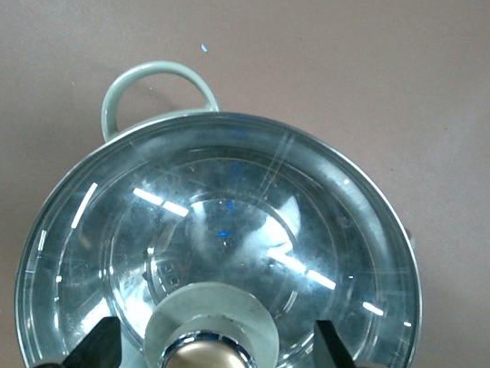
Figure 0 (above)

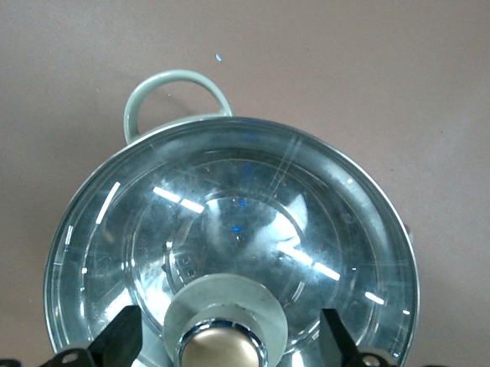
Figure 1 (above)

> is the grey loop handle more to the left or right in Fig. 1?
Left.
